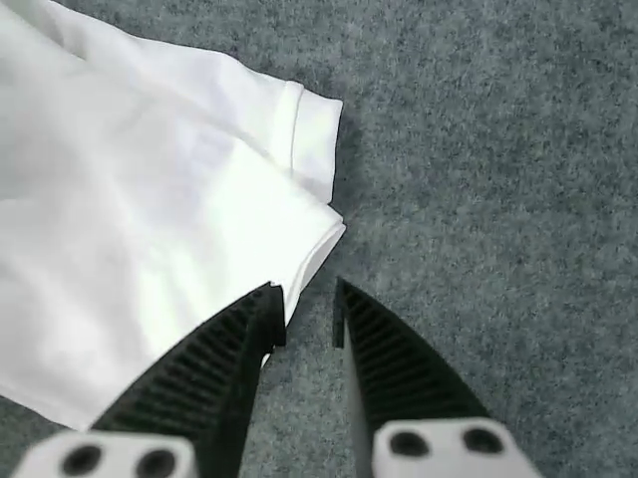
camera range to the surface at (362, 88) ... 22 centimetres
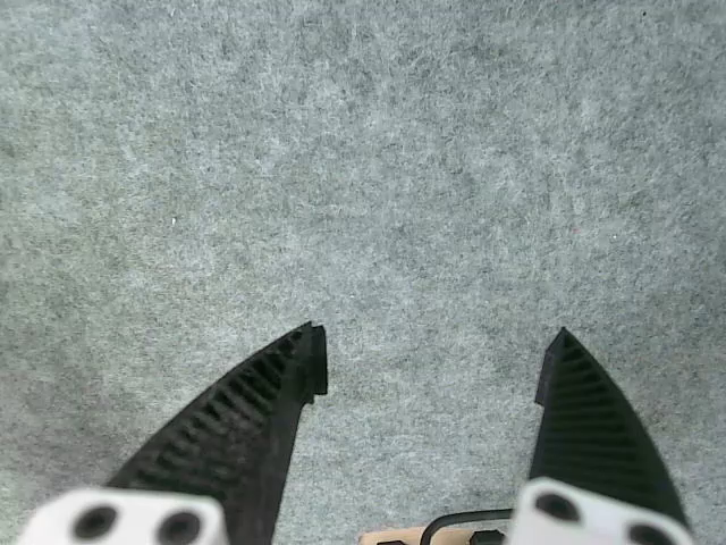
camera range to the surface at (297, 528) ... 28 centimetres
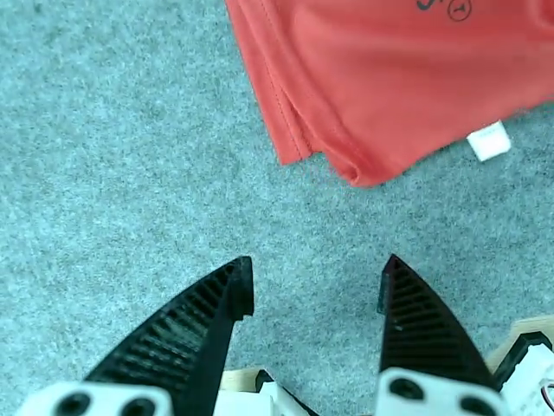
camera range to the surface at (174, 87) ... 21 centimetres
